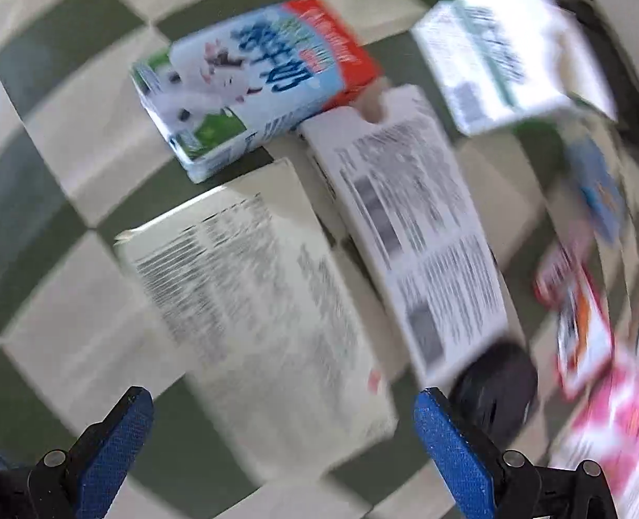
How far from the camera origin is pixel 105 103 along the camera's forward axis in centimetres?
11.7

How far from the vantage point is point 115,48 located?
11.4 centimetres

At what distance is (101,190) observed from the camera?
0.122 m

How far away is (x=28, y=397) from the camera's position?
0.354 ft

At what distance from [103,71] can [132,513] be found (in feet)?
0.837

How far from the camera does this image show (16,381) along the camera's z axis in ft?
0.346

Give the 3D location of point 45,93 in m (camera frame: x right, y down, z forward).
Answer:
(-0.132, -0.092, 0.101)

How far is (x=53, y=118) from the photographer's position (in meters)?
0.107

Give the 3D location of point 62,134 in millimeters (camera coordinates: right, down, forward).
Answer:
(-120, -67, 111)

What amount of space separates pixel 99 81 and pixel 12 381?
16.7 centimetres

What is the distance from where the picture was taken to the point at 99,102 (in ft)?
0.381

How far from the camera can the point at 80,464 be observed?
50mm

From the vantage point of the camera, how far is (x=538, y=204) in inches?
8.64

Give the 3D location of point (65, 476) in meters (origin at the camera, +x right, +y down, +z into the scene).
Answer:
(-0.059, 0.049, 0.044)

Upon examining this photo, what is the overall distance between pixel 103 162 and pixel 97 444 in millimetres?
121

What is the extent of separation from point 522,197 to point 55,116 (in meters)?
0.304
